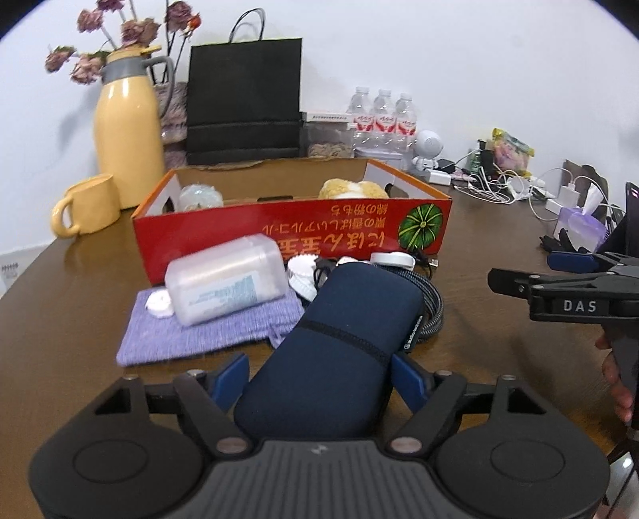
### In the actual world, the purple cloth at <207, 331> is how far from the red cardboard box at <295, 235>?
It's about 12.2 cm.

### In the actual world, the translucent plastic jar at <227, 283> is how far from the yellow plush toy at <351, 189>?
It's about 22.4 cm.

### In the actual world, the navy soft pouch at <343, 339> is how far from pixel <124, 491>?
It's about 11.5 cm.

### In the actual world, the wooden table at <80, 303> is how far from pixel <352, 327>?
It's about 27.2 cm.

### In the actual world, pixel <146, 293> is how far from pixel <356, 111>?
It's about 67.1 cm.

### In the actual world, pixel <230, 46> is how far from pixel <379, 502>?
It's about 72.7 cm.

